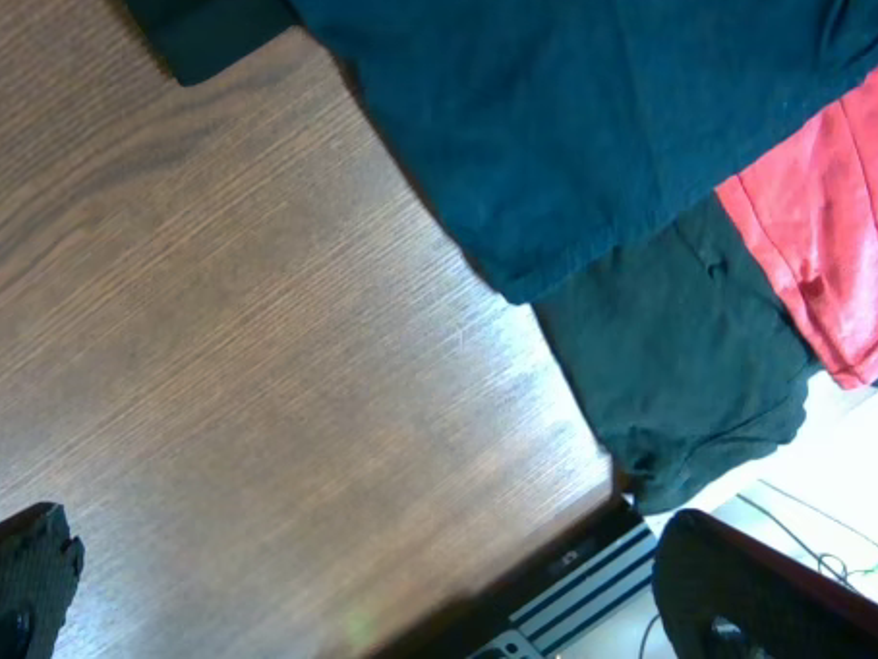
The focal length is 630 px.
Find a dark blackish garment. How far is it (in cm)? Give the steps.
Location: (685, 358)
Opposite edges: (585, 414), (778, 299)
Size in pixels = √((778 − 585)² + (414 − 299)²) = 225 px
Physical size ≈ 11.8 cm
Distance = focal length × physical size ÷ size in pixels = 630 × 11.8 ÷ 225 = 33.0 cm
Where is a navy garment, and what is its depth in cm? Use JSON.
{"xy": [583, 87], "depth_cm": 25.9}
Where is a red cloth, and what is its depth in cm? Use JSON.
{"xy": [857, 205], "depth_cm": 31.5}
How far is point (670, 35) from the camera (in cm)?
25.3
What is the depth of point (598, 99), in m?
0.26
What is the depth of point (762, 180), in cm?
30.3
